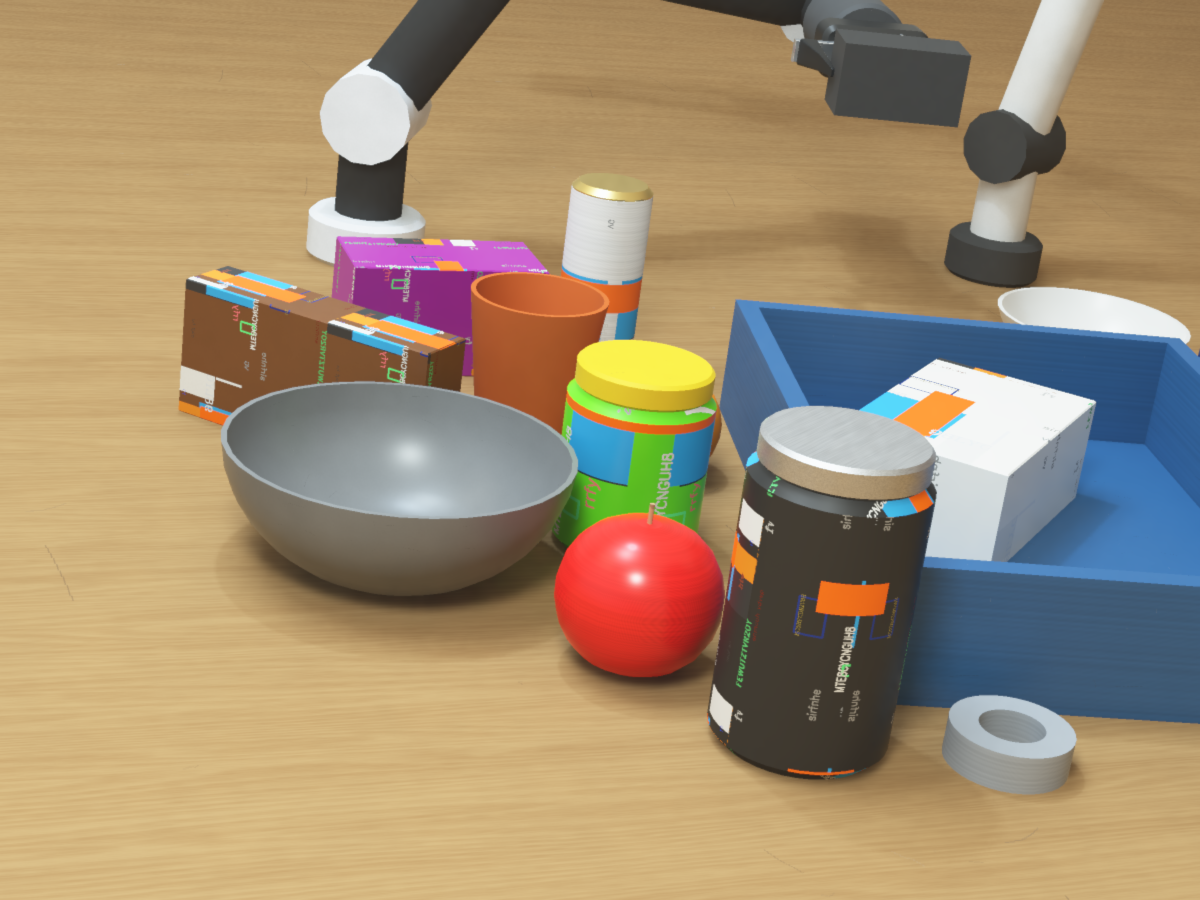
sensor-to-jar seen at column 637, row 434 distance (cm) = 116.7
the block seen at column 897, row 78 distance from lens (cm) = 154.2
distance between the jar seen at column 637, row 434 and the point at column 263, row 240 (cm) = 59.5
